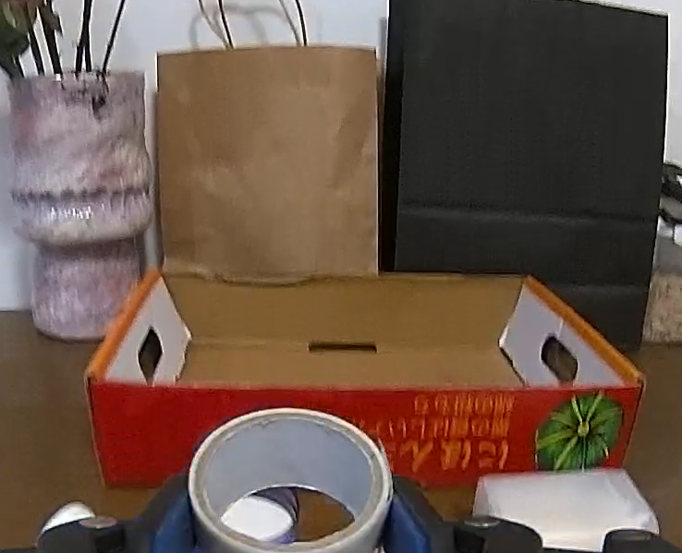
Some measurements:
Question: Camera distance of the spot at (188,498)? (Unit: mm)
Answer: 129

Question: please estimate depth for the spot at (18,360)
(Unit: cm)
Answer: 56

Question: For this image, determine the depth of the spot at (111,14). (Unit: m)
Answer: 0.64

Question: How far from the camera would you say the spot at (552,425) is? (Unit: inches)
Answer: 15

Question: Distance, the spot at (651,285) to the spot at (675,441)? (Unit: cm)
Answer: 22

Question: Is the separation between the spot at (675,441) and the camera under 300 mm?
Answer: no

